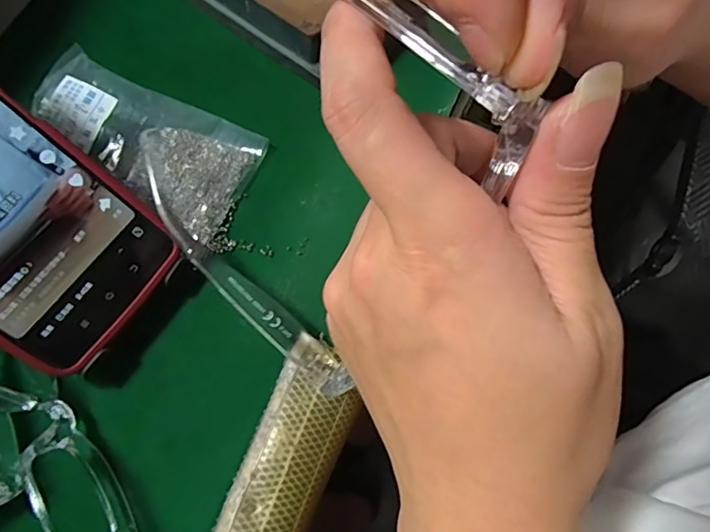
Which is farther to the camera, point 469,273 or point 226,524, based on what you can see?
point 226,524

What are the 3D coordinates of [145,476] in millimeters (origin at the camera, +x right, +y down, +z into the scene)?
(-93, 93, 226)

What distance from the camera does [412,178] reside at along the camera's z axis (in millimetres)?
111

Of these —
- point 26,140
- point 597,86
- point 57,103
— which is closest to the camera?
point 597,86

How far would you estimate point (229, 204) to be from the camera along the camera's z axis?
273 millimetres

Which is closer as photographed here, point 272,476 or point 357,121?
point 357,121

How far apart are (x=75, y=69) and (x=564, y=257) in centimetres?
26.9

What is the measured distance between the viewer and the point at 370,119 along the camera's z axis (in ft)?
0.361

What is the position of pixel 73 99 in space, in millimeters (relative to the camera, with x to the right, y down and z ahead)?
(-141, -84, 256)

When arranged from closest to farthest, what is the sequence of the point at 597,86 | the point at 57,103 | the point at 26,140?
the point at 597,86 < the point at 26,140 < the point at 57,103

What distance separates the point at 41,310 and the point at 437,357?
0.179m

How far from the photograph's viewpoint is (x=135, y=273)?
234 millimetres

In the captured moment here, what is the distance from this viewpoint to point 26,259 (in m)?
0.211

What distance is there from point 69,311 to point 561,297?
0.199 metres

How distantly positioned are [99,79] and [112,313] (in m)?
0.135

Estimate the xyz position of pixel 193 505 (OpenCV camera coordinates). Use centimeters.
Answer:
(-7.0, 10.4, 22.0)

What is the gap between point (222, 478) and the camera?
0.224 m

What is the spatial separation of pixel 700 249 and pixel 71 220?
2.503ft

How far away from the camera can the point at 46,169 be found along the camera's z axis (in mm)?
212

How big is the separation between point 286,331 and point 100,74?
7.01 inches

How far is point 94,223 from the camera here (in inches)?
8.83

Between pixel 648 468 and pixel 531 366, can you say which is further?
pixel 648 468

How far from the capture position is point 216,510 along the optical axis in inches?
8.65
